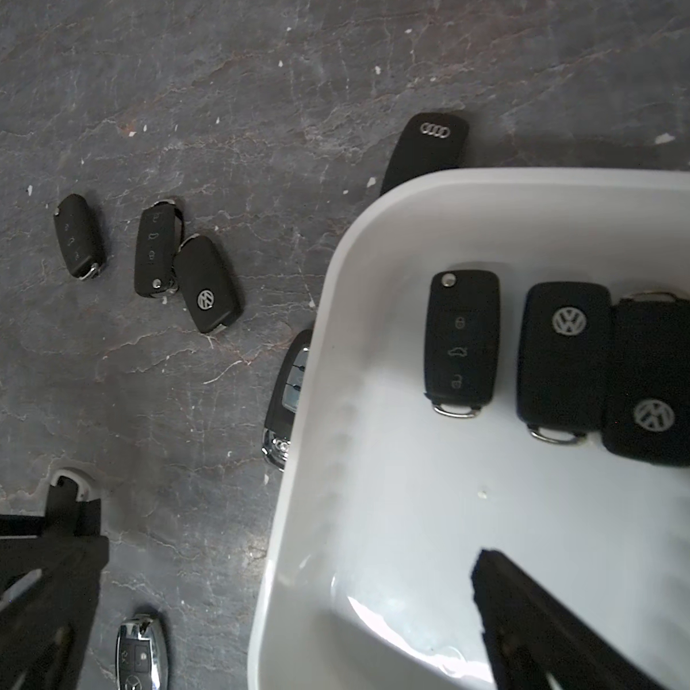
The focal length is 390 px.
The in-plane displacement between the gripper axis and the black car key at (463, 305) amounts to 84 millimetres to the right and 19 millimetres up.
